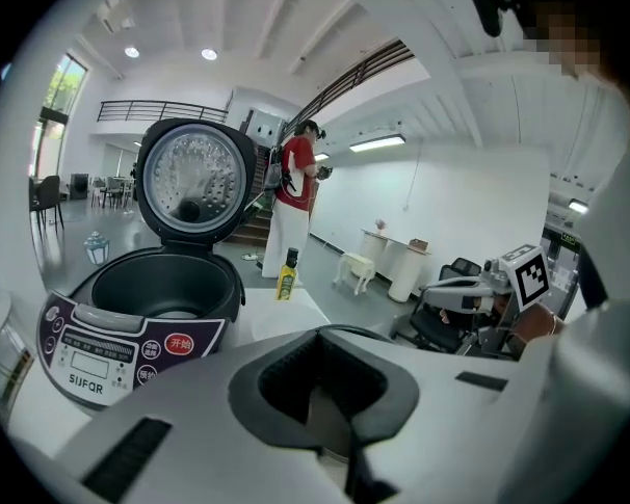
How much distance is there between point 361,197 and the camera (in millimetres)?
3233

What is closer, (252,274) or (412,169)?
(252,274)

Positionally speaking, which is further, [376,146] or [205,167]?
[376,146]

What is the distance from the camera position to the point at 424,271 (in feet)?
6.648

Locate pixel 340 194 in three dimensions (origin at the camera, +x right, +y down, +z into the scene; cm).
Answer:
(63.8, -144.1, 379.6)

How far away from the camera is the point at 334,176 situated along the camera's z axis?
4.073 metres

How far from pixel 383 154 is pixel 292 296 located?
3430mm

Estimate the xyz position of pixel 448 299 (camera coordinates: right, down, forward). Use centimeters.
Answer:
(18.8, 6.7, 17.7)

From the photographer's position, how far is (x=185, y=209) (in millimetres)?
286

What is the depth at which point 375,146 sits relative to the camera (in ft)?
7.700

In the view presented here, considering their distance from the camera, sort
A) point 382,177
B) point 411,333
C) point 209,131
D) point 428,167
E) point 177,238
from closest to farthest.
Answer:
point 209,131 < point 177,238 < point 411,333 < point 428,167 < point 382,177

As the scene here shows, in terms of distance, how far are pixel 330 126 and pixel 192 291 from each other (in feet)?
10.641

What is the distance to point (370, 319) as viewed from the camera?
4.915 ft

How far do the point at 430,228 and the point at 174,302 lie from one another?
270.8 centimetres

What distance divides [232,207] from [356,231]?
3166 millimetres

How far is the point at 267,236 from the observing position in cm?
275.6

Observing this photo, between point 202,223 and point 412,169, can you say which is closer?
point 202,223

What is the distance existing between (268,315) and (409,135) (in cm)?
332.3

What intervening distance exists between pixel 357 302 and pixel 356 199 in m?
2.431

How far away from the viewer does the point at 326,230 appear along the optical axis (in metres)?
4.141

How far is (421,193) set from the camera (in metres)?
2.143

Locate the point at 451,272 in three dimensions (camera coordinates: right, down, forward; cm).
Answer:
(149.0, 22.2, 138.7)

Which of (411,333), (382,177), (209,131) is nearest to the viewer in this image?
(209,131)
